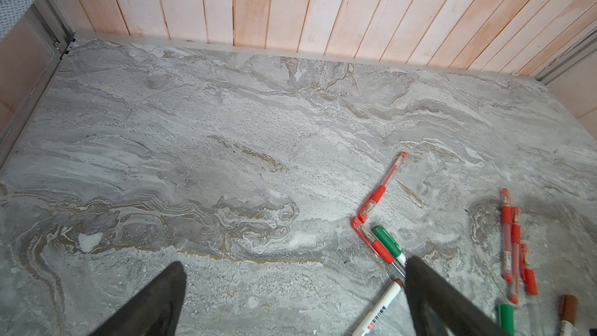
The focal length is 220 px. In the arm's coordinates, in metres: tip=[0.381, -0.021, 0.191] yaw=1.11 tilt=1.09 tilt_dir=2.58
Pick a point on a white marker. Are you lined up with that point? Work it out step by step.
White marker: at (372, 317)
Where the gripper would land if lowered vertically: (260, 296)
Error right in the image ≈ 0.124 m
Error up in the image ≈ -0.019 m
Image right, in the arm's axes = (cos(yaw), sin(yaw)) = (cos(1.11), sin(1.11)) = (0.445, 0.896)
Image up, in the arm's axes = (-sin(yaw), cos(yaw)) = (-0.896, 0.445)
Move = error right × image right + error up × image up = 0.124 × (0.445, 0.896) + (-0.019) × (-0.896, 0.445) = (0.072, 0.103) m
New position = tip + move = (0.381, -0.021) + (0.072, 0.103) = (0.453, 0.082) m
Length of the move = √(0.072² + 0.103²) = 0.126 m
Lined up (within 0.02 m)? 0.126 ≥ 0.02, so no
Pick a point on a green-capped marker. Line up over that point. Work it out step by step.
Green-capped marker: at (381, 234)
Where the gripper would land if lowered vertically: (260, 296)
Error right in the image ≈ 0.151 m
Error up in the image ≈ 0.064 m
Image right, in the arm's axes = (cos(yaw), sin(yaw)) = (cos(1.11), sin(1.11)) = (0.445, 0.896)
Image up, in the arm's axes = (-sin(yaw), cos(yaw)) = (-0.896, 0.445)
Move = error right × image right + error up × image up = 0.151 × (0.445, 0.896) + 0.064 × (-0.896, 0.445) = (0.010, 0.164) m
New position = tip + move = (0.381, -0.021) + (0.010, 0.164) = (0.391, 0.143) m
Length of the move = √(0.010² + 0.164²) = 0.164 m
Lined up before the move (within 0.02 m)? 0.164 ≥ 0.02, so no
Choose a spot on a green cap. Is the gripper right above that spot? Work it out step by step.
Green cap: at (505, 310)
Where the gripper would land if lowered vertically: (260, 296)
Error right in the image ≈ 0.306 m
Error up in the image ≈ -0.013 m
Image right, in the arm's axes = (cos(yaw), sin(yaw)) = (cos(1.11), sin(1.11)) = (0.445, 0.896)
Image up, in the arm's axes = (-sin(yaw), cos(yaw)) = (-0.896, 0.445)
Move = error right × image right + error up × image up = 0.306 × (0.445, 0.896) + (-0.013) × (-0.896, 0.445) = (0.148, 0.268) m
New position = tip + move = (0.381, -0.021) + (0.148, 0.268) = (0.529, 0.247) m
Length of the move = √(0.148² + 0.268²) = 0.306 m
Lined up (within 0.02 m)? 0.306 ≥ 0.02, so no
